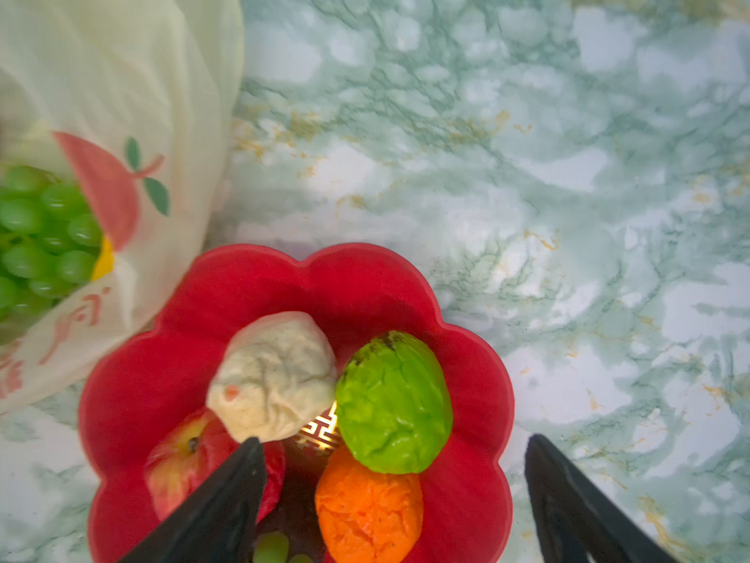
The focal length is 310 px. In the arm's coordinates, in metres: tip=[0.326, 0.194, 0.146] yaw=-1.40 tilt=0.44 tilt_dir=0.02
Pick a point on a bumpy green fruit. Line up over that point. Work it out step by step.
Bumpy green fruit: pixel (394, 405)
Spot straight below the gripper: (378, 378)
Offset right in the picture ≈ 0.008 m
Offset up in the picture ≈ -0.012 m
Picture right, in the arm's axes = (cos(yaw), sin(yaw)) = (cos(-1.40), sin(-1.40)) = (0.170, -0.985)
Picture up, in the arm's axes = (-sin(yaw), cos(yaw)) = (0.985, 0.170)
Move = offset right × picture right + offset up × picture up = 0.008 × (0.170, -0.985) + (-0.012) × (0.985, 0.170) = (-0.010, -0.010) m
Goal = tip + move = (0.326, 0.194) + (-0.010, -0.010) = (0.316, 0.184) m
Length of the move = √((-0.010)² + (-0.010)²) = 0.014 m
Lined up before moving (within 0.02 m)? 0.014 < 0.02, so yes
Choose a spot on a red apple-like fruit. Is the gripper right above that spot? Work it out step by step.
Red apple-like fruit: pixel (197, 446)
Spot straight below the gripper: (378, 378)
Offset right in the picture ≈ -0.097 m
Offset up in the picture ≈ -0.038 m
Picture right, in the arm's axes = (cos(yaw), sin(yaw)) = (cos(-1.40), sin(-1.40)) = (0.170, -0.985)
Picture up, in the arm's axes = (-sin(yaw), cos(yaw)) = (0.985, 0.170)
Move = offset right × picture right + offset up × picture up = -0.097 × (0.170, -0.985) + (-0.038) × (0.985, 0.170) = (-0.054, 0.089) m
Goal = tip + move = (0.326, 0.194) + (-0.054, 0.089) = (0.272, 0.283) m
Length of the move = √((-0.054)² + 0.089²) = 0.104 m
Lined up (within 0.02 m)? 0.104 ≥ 0.02, so no
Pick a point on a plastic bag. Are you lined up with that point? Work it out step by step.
Plastic bag: pixel (138, 149)
Spot straight below the gripper: (378, 378)
Offset right in the picture ≈ -0.104 m
Offset up in the picture ≈ 0.098 m
Picture right, in the arm's axes = (cos(yaw), sin(yaw)) = (cos(-1.40), sin(-1.40)) = (0.170, -0.985)
Picture up, in the arm's axes = (-sin(yaw), cos(yaw)) = (0.985, 0.170)
Move = offset right × picture right + offset up × picture up = -0.104 × (0.170, -0.985) + 0.098 × (0.985, 0.170) = (0.079, 0.119) m
Goal = tip + move = (0.326, 0.194) + (0.079, 0.119) = (0.405, 0.313) m
Length of the move = √(0.079² + 0.119²) = 0.143 m
Lined up (within 0.02 m)? 0.143 ≥ 0.02, so no
